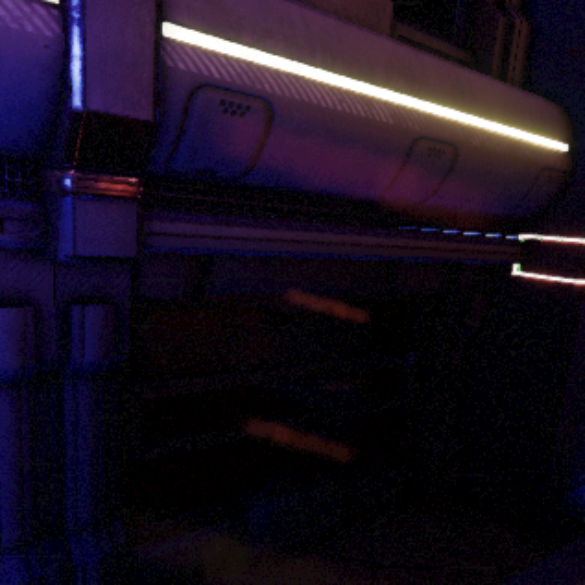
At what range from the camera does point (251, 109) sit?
12.4 feet

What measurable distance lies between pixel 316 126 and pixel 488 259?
2.87m

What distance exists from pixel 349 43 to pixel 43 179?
2.25 meters

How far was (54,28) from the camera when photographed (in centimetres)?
300

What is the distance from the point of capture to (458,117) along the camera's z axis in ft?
16.5

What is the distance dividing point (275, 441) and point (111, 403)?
2027 millimetres

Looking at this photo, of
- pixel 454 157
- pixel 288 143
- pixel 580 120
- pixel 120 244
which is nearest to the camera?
pixel 120 244

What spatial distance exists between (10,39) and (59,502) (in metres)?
3.05

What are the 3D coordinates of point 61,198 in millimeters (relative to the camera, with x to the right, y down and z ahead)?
(-1206, -471, 3236)

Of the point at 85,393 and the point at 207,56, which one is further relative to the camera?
the point at 85,393

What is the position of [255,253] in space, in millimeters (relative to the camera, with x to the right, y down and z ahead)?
(-262, -256, 4369)

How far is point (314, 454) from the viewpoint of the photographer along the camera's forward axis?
6277 millimetres

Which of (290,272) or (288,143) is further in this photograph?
(290,272)

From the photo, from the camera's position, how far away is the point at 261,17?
3.80m

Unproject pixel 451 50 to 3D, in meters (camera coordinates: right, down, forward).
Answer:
(1.62, -2.40, 6.26)

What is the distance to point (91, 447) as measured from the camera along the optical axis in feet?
13.9

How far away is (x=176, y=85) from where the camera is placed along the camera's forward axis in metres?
3.44

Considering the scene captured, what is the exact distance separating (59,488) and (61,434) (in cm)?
42

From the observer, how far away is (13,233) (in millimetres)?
3319

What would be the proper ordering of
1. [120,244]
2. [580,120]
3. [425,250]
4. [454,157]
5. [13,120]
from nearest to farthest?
[13,120] < [120,244] < [454,157] < [425,250] < [580,120]

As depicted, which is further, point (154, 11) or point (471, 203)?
point (471, 203)

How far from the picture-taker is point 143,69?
3189mm

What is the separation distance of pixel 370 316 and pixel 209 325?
2.02 m
